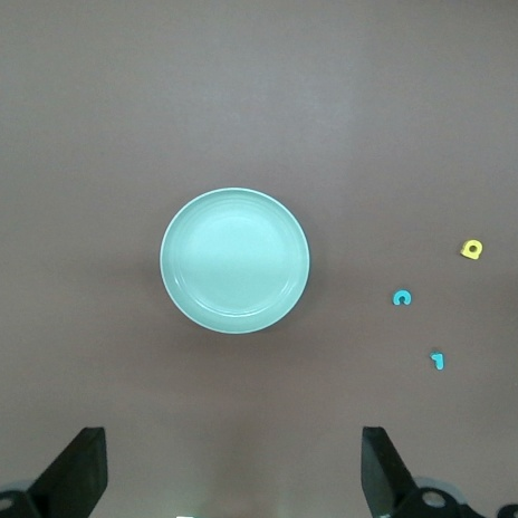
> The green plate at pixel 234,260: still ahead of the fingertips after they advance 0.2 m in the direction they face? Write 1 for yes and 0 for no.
1
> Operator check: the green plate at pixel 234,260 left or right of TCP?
left
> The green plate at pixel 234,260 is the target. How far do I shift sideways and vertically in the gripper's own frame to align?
left 0.028 m / up 0.041 m
